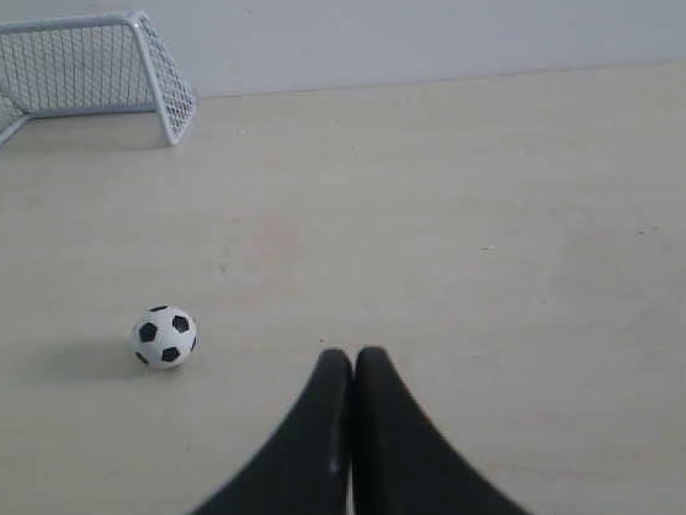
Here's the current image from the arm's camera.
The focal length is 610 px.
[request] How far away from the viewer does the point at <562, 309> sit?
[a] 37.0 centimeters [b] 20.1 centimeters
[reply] [a] 37.0 centimeters
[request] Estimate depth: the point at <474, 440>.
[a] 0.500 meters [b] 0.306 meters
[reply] [b] 0.306 meters
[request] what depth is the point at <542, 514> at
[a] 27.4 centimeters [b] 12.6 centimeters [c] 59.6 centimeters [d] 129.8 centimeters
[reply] [a] 27.4 centimeters
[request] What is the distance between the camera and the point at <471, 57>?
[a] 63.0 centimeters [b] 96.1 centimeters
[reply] [a] 63.0 centimeters
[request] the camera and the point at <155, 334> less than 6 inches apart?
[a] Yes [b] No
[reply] [b] No
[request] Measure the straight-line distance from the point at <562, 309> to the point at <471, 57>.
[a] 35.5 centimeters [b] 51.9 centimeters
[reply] [a] 35.5 centimeters
